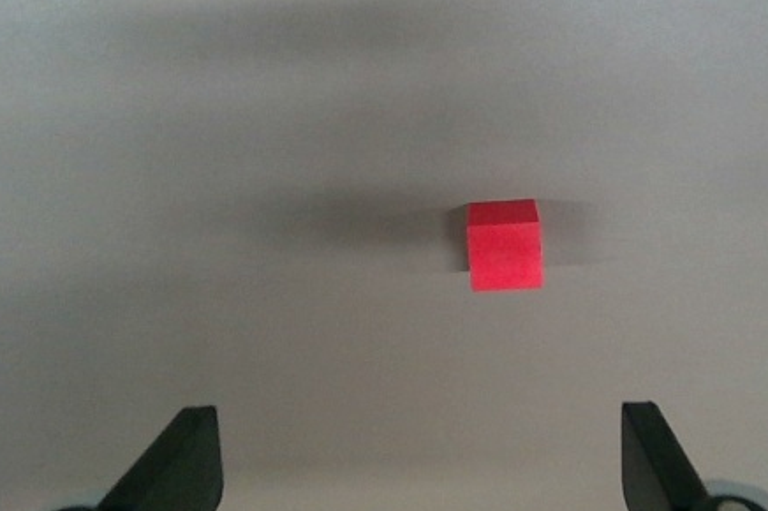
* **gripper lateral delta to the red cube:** 3 centimetres right
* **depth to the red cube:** 33 centimetres
